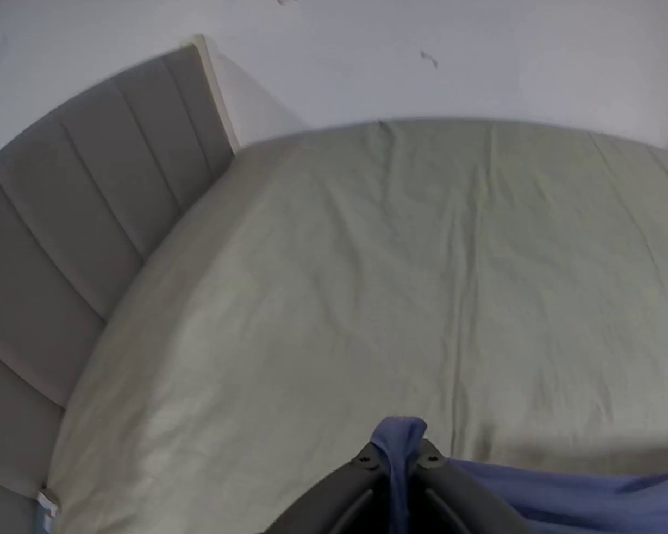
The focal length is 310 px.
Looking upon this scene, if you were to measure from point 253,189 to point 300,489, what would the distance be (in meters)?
0.556

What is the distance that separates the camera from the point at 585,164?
474 mm

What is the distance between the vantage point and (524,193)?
42.6cm

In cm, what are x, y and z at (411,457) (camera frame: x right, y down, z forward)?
(2.3, 6.0, 8.3)

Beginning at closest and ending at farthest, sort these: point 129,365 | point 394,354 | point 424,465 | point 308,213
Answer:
1. point 424,465
2. point 394,354
3. point 129,365
4. point 308,213

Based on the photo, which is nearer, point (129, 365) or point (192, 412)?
point (192, 412)

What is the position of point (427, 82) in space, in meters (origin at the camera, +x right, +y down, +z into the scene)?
(0.216, -0.494, 0.703)

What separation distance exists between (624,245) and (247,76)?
0.951 meters

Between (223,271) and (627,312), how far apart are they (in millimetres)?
531

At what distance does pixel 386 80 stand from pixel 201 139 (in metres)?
0.488

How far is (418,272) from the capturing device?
1.139 ft

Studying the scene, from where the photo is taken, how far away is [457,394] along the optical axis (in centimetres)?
23.3

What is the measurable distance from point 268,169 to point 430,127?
0.394 m

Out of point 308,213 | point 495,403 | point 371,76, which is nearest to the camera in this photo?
point 495,403

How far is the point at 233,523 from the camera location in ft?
0.640

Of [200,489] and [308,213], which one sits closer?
[200,489]

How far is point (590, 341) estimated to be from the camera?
0.227 metres

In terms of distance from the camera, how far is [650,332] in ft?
0.679

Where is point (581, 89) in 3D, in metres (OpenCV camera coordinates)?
(0.623, -0.527, 0.573)

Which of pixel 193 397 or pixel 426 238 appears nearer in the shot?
pixel 193 397

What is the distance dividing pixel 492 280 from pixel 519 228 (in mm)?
114

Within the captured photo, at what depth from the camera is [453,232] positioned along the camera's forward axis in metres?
0.386

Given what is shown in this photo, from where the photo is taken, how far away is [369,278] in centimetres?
35.8
